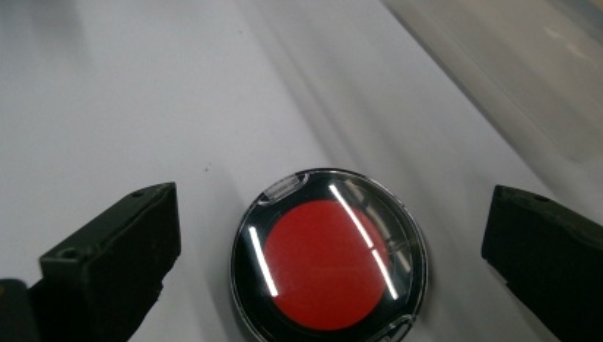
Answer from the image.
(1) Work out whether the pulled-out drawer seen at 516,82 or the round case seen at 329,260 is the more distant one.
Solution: The pulled-out drawer, I'd say.
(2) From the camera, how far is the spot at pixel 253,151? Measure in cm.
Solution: Maybe 12.7 cm.
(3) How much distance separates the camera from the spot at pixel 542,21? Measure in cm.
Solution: Close to 14.5 cm.
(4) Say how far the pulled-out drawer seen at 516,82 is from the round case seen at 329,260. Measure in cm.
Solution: I'd say 10.9 cm.
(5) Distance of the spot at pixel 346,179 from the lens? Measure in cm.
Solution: It's about 11.1 cm away.
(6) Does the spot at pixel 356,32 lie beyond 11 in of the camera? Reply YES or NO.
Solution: NO.
